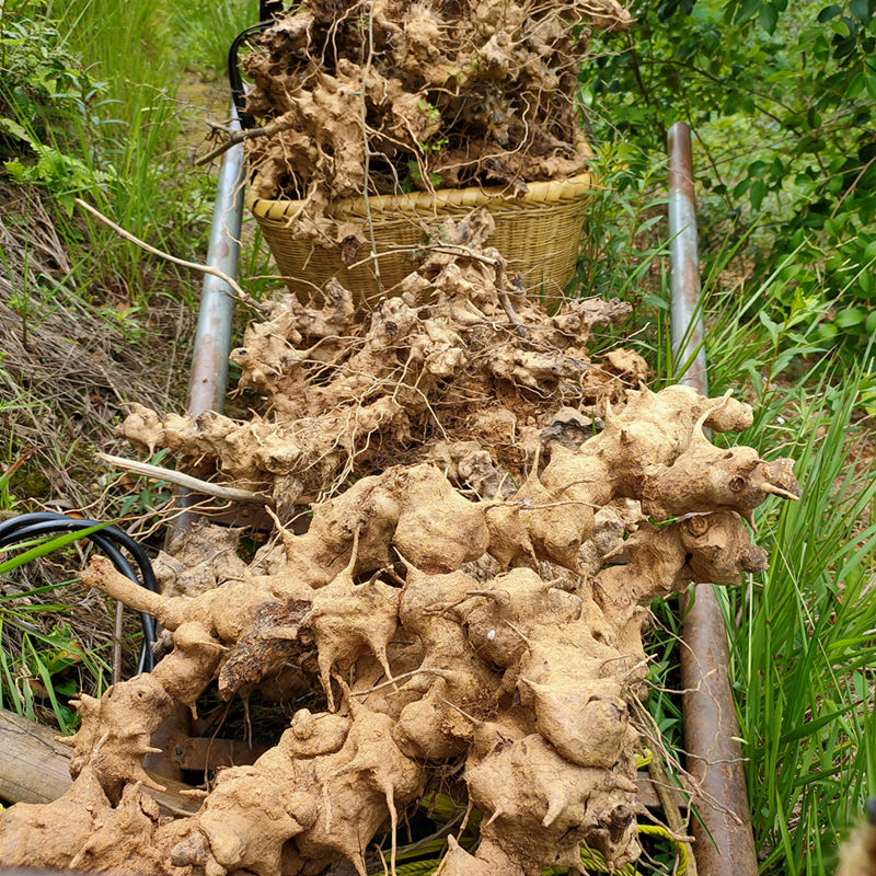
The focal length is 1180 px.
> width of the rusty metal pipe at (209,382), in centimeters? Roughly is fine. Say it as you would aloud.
four centimetres
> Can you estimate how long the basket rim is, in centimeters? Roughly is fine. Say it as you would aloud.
forty-five centimetres
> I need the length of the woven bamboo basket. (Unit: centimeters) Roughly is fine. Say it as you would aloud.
forty-one centimetres
